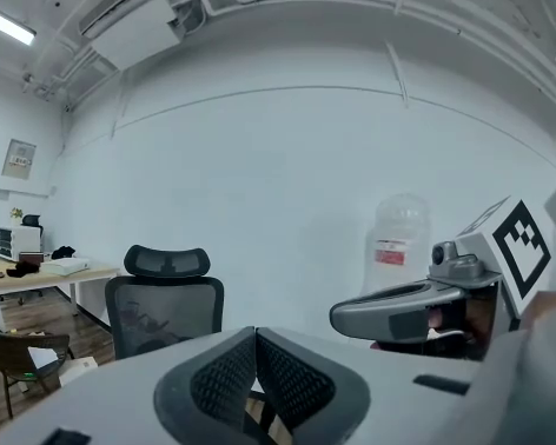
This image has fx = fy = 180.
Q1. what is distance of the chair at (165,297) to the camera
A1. I'd estimate 629 mm.

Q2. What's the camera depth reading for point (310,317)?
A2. About 922 mm from the camera.

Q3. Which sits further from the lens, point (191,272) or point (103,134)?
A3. Point (103,134) is the farther one.

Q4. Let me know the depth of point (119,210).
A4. 1205 mm, roughly.

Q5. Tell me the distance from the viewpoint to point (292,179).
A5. 1024 mm from the camera.

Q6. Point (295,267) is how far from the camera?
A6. About 968 mm from the camera.

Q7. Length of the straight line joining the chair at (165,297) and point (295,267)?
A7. Around 675 mm.

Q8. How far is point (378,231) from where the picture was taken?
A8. I'd estimate 799 mm.

